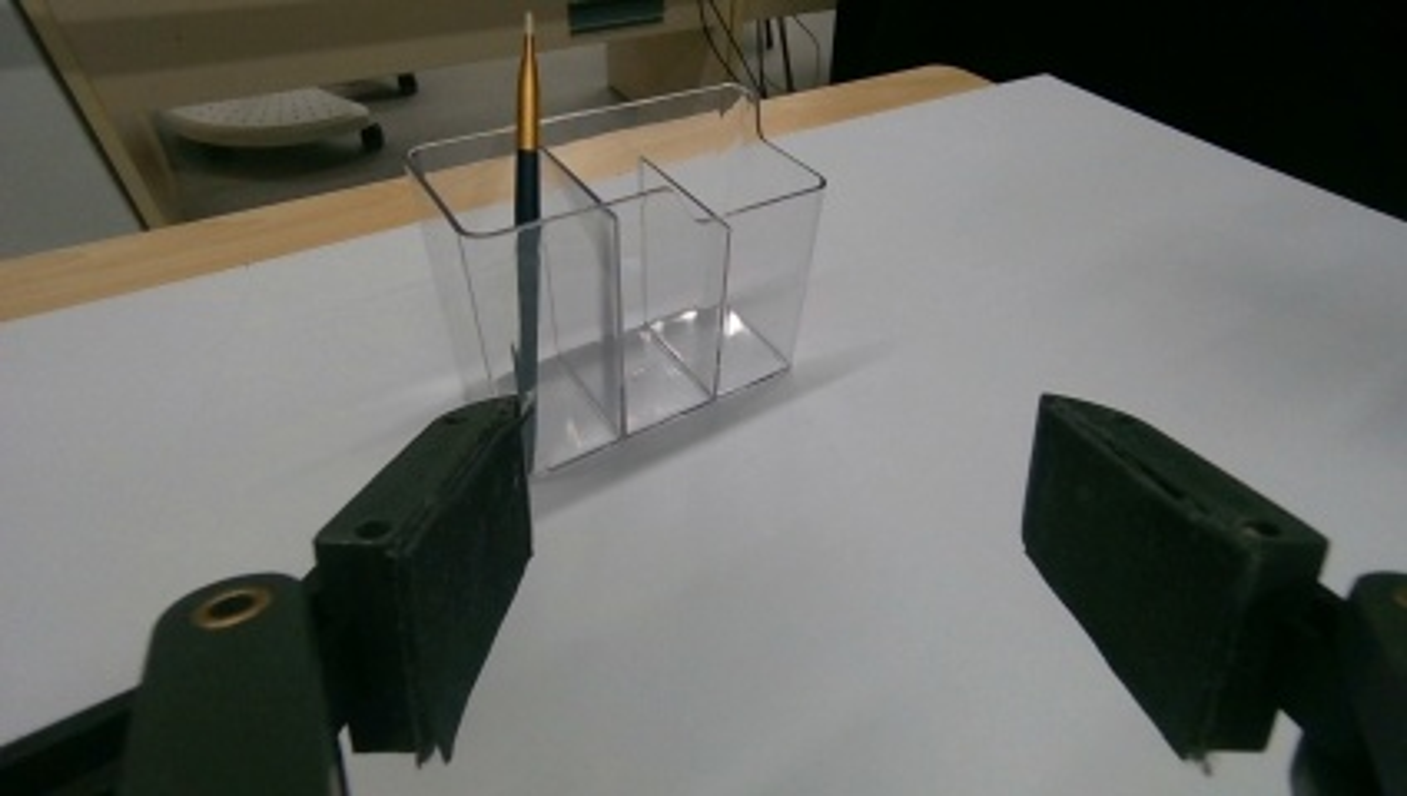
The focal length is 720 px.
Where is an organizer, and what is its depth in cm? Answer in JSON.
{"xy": [671, 240], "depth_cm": 22.5}
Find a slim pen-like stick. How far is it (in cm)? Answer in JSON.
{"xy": [529, 177], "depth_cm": 23.0}
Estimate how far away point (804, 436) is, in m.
0.280
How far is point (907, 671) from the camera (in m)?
0.212
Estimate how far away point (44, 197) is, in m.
1.076
